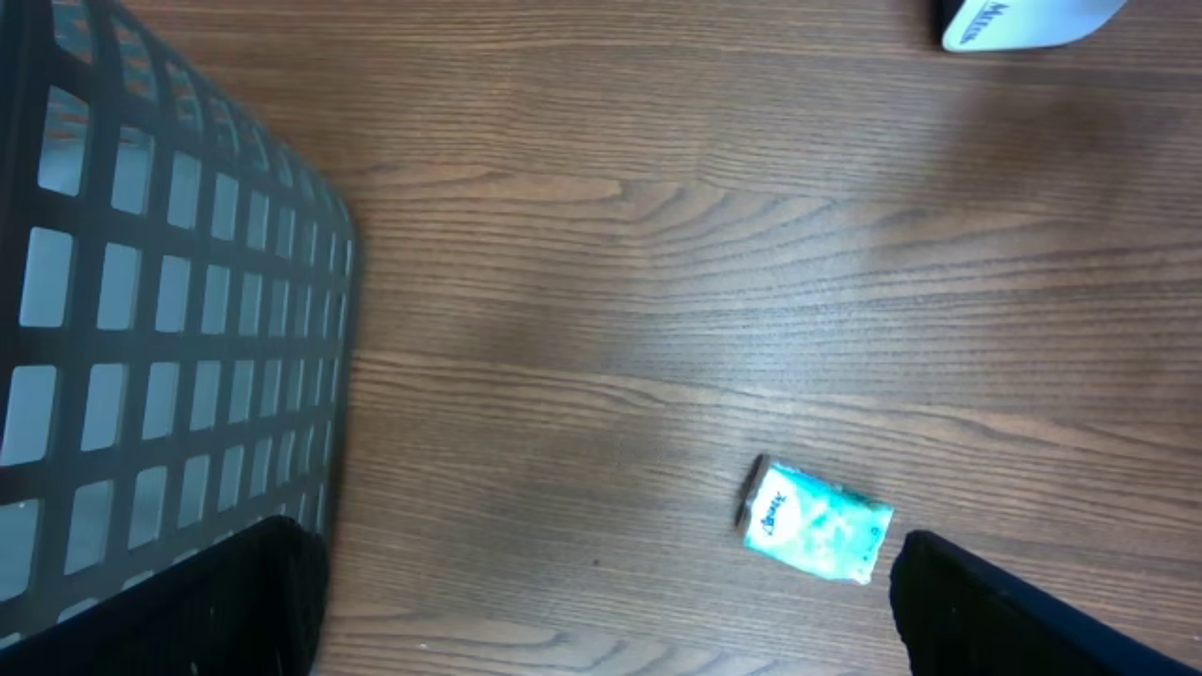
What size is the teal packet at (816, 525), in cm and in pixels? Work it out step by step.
Physical size ≈ 7.6 cm
Edge pixels: (747, 497), (877, 551)
Size in the image = √((877 − 747)² + (551 − 497)²) = 141 px
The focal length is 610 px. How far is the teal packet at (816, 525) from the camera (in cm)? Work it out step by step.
Distance = focal length × physical size ÷ size in the image = 610 × 7.6 ÷ 141 = 32.9 cm
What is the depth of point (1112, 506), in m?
0.357
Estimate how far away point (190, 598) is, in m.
0.070
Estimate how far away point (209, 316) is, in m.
0.230
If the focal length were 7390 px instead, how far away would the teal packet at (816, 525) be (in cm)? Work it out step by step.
Distance = focal length × physical size ÷ size in the image = 7390 × 7.6 ÷ 141 = 398.3 cm
